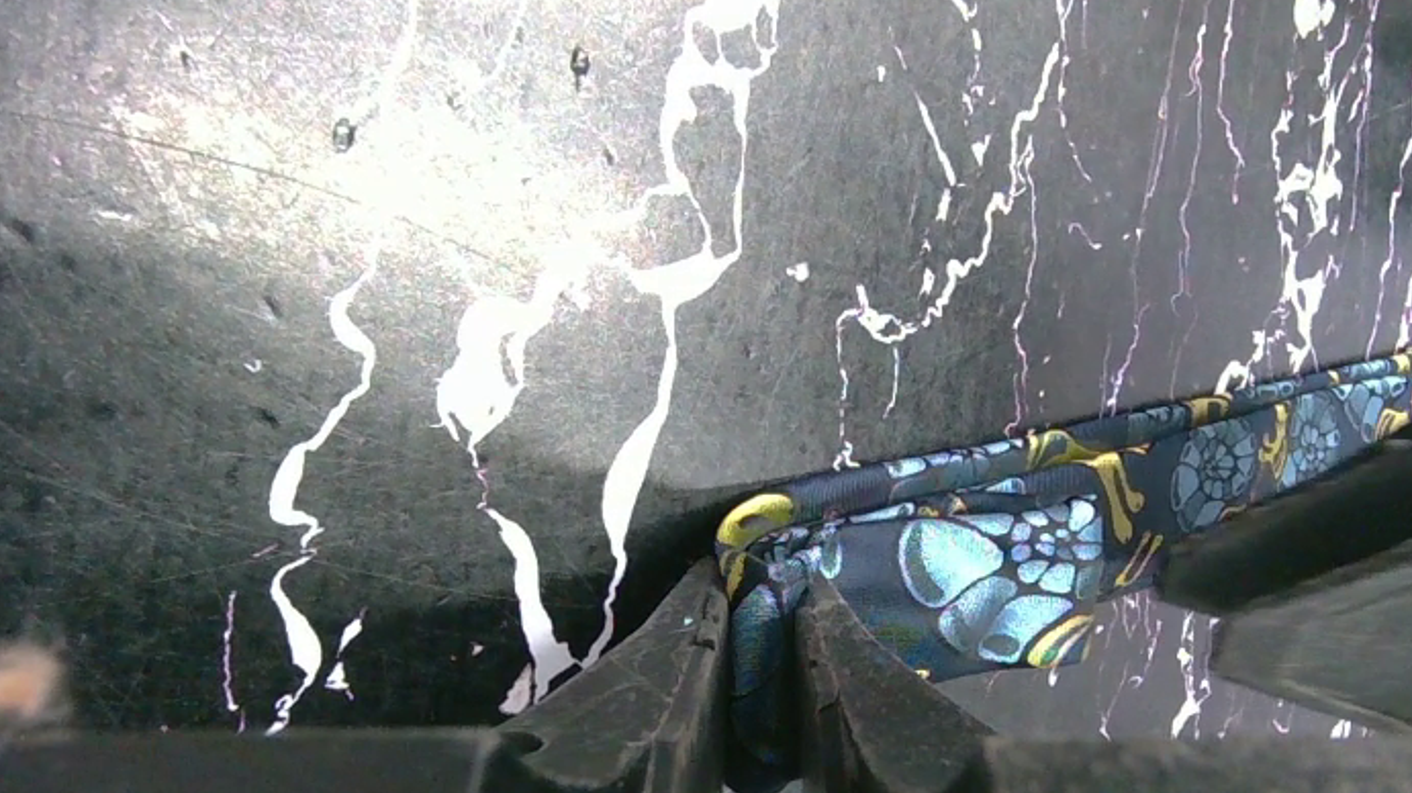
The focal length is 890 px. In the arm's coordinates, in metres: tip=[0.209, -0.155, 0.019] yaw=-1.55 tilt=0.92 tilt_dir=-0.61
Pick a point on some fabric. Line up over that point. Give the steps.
Fabric: at (971, 542)
Where the gripper would land: (758, 585)
Error right in the picture ≈ 0.050 m
Error up in the picture ≈ 0.001 m
Picture right, in the arm's axes = (cos(yaw), sin(yaw)) = (cos(-1.55), sin(-1.55)) = (0.021, -1.000)
Picture up, in the arm's axes = (-sin(yaw), cos(yaw)) = (1.000, 0.021)
Move = error right * picture right + error up * picture up = 0.050 * (0.021, -1.000) + 0.001 * (1.000, 0.021) = (0.002, -0.050) m
New position = tip + move = (0.209, -0.155) + (0.002, -0.050) = (0.211, -0.205) m
Distance to move = sqrt(0.002^2 + (-0.050)^2) = 0.050 m
Lined up before the move (within 0.02 m)? 0.050 >= 0.02, so no
